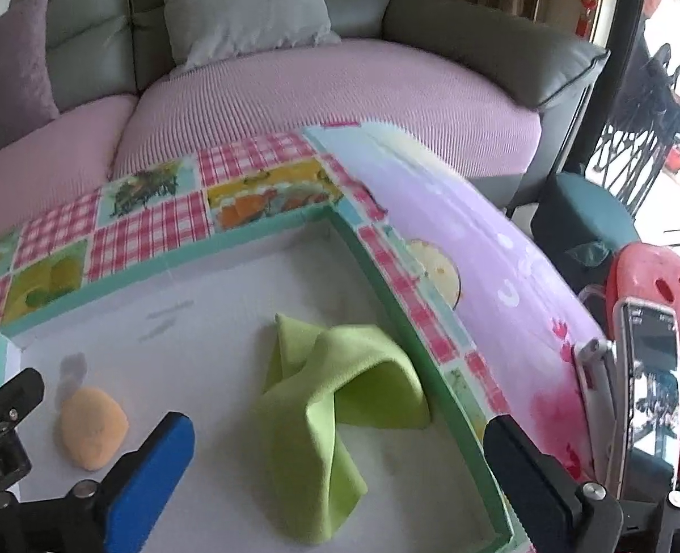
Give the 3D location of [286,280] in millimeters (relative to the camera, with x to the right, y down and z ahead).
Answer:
(-37, 2, 239)

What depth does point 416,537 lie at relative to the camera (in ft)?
0.44

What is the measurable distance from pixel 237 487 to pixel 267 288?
130mm

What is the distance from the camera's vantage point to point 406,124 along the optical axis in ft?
1.68

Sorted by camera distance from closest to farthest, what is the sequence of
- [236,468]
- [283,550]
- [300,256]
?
[283,550], [236,468], [300,256]

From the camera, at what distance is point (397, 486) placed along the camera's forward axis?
153 millimetres

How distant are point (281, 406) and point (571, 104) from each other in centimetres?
86.9

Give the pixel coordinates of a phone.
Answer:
[647,396]

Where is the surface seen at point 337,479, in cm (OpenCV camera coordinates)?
(-0.1, 9.4, 14.4)

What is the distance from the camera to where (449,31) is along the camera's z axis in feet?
2.32

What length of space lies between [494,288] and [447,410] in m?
0.12

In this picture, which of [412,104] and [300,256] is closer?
[300,256]

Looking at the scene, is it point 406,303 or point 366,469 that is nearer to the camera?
point 366,469

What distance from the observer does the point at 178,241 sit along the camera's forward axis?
28.0 centimetres

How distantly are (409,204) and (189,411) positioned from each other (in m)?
0.24

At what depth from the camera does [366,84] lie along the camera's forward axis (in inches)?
21.03

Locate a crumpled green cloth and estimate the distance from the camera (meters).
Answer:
(330,424), 0.139 meters

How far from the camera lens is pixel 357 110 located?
0.48 m

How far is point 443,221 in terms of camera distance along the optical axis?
28.5cm
